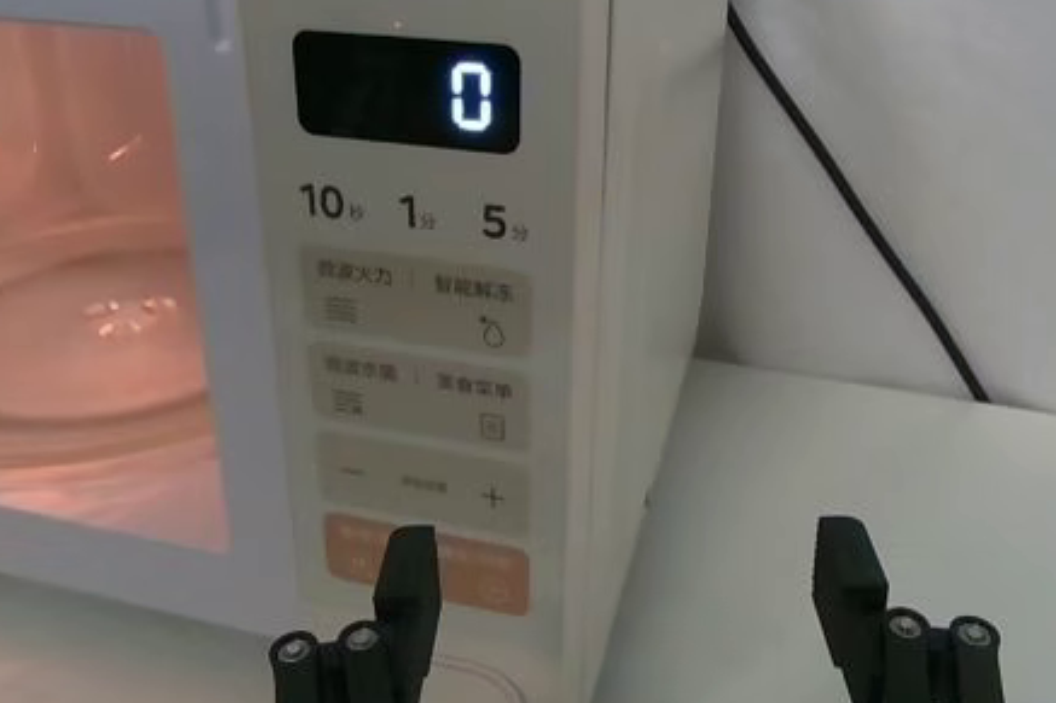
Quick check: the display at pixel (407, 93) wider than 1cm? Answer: yes
